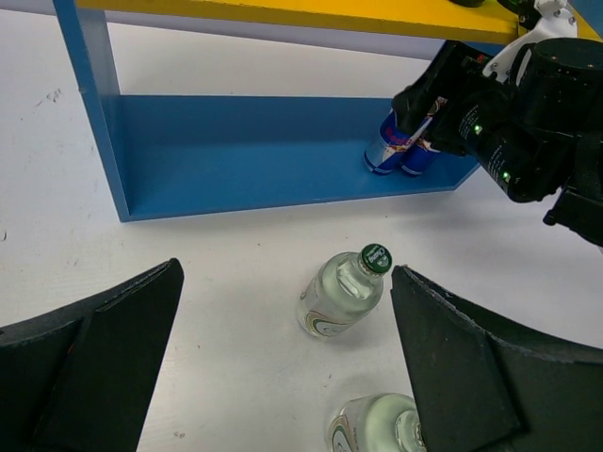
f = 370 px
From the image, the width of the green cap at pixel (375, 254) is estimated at 2.6 centimeters.
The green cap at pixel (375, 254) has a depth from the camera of 30.6 centimeters.
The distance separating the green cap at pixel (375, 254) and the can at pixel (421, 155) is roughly 28.9 centimeters.
